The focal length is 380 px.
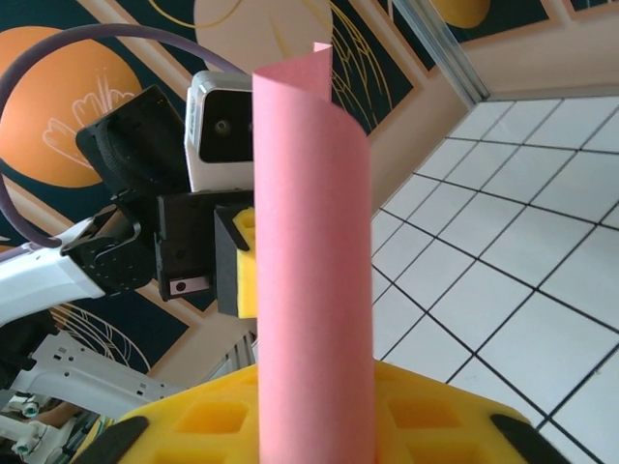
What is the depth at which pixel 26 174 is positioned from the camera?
0.656 meters

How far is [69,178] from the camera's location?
673mm

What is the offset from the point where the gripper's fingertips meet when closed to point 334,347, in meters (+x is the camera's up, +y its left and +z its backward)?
(0.019, -0.001, 0.040)

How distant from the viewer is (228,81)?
0.633 feet

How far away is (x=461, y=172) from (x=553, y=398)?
42.1 cm

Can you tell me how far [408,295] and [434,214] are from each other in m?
0.164

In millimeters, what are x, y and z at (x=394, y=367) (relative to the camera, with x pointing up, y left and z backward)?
(-28, -18, -81)

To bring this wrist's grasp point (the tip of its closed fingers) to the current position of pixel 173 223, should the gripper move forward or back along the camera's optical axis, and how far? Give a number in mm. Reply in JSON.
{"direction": "forward", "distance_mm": 115}

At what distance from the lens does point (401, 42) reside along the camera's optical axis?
0.762 meters

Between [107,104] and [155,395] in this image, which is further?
[107,104]

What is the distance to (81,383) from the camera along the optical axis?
43.6 centimetres

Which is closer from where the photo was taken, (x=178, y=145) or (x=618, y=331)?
(x=178, y=145)

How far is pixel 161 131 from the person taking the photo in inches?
10.10

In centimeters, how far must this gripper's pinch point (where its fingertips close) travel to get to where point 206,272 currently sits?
15.2

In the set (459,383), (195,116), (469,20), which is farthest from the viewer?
(469,20)

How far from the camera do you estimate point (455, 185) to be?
2.166ft

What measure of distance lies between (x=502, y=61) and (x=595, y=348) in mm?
562

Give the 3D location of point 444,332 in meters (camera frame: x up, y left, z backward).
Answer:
(-0.121, -0.170, -0.479)

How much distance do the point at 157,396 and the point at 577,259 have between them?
0.523 m

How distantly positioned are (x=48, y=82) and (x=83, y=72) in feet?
0.187

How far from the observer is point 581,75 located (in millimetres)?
587

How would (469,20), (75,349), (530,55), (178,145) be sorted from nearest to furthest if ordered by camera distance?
(178,145), (75,349), (530,55), (469,20)

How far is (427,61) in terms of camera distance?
78.7 cm

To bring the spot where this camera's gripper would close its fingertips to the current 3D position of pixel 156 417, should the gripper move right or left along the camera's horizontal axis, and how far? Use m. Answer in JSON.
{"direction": "left", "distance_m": 0.028}

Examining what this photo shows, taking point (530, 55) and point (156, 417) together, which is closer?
point (156, 417)

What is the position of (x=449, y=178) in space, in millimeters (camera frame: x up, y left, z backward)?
(104, -253, -688)
